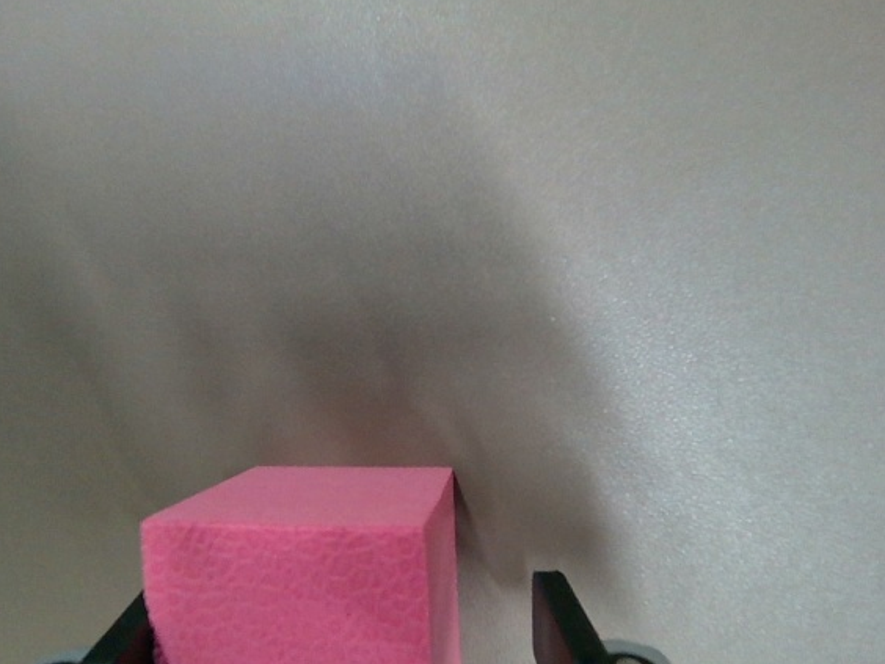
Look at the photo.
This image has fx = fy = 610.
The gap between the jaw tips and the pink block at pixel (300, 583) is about 2 inches.
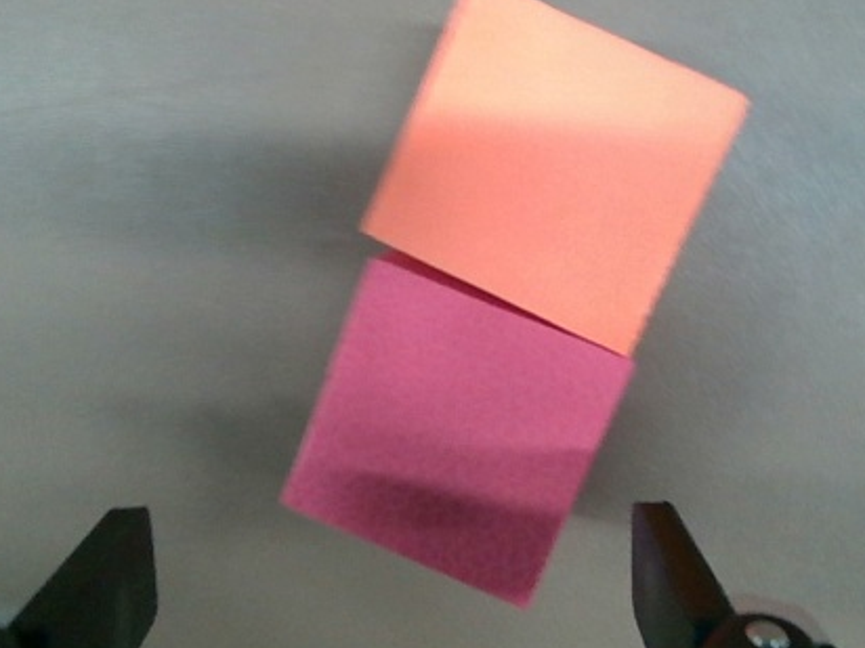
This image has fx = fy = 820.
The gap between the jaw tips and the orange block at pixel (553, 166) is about 3 inches.
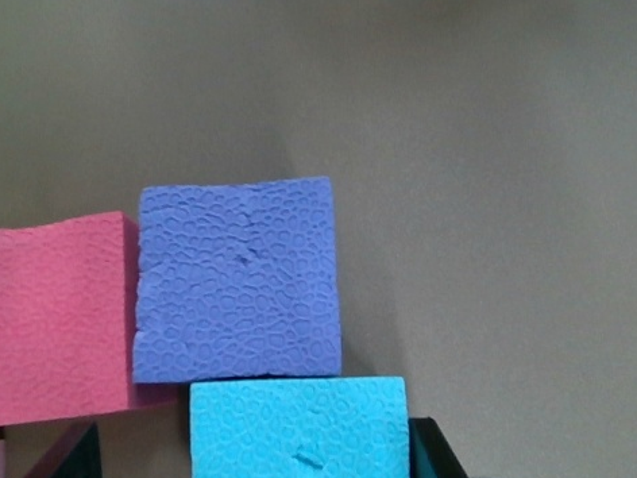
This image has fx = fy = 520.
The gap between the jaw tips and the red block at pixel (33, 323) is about 3 inches.
